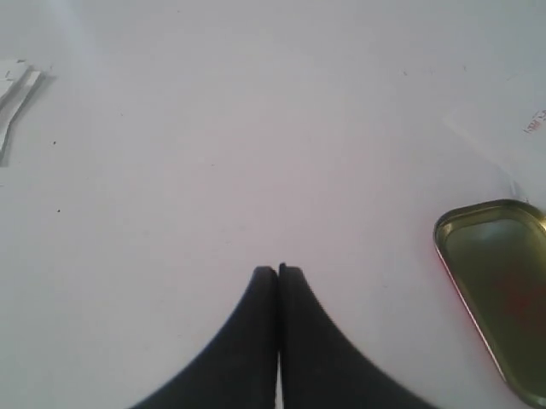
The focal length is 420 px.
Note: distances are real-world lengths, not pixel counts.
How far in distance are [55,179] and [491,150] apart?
0.36 m

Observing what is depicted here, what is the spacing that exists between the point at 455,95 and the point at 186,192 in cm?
25.5

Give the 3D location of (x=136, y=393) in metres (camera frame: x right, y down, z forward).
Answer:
(-0.079, 0.122, 0.248)

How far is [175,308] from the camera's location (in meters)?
0.28

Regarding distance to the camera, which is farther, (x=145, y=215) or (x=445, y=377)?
(x=145, y=215)

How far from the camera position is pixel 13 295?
0.958 ft

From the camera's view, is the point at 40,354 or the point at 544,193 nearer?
the point at 40,354

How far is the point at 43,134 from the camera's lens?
38.9 cm

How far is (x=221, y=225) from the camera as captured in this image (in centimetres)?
31.5

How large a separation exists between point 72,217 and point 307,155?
19.3 centimetres

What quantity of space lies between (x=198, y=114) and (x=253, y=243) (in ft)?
0.49

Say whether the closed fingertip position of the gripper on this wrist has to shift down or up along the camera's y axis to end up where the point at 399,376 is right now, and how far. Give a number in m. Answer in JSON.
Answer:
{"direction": "down", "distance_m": 0.078}

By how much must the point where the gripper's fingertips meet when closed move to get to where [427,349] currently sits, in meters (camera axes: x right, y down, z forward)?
(0.091, 0.066, 0.132)

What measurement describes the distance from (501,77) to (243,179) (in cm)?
26.1

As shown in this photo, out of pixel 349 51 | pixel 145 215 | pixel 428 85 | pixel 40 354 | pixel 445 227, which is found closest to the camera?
pixel 40 354

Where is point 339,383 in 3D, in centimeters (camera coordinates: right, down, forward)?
(1.0, 3.1, 6.5)

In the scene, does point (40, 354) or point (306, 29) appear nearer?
point (40, 354)

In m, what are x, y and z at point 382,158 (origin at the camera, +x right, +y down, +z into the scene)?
(0.091, -0.023, 0.346)

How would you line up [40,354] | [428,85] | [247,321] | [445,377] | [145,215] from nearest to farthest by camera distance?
[247,321] < [445,377] < [40,354] < [145,215] < [428,85]

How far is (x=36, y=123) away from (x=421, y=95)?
1.180 feet

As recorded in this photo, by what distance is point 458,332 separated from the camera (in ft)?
0.84

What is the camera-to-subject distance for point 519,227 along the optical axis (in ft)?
0.97

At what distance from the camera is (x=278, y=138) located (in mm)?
367

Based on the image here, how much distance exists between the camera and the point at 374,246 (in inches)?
11.64

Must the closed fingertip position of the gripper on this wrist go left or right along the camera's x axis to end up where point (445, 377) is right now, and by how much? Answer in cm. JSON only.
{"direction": "right", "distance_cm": 9.8}

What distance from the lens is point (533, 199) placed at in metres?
0.31

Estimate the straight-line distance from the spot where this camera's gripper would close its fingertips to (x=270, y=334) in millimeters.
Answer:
36
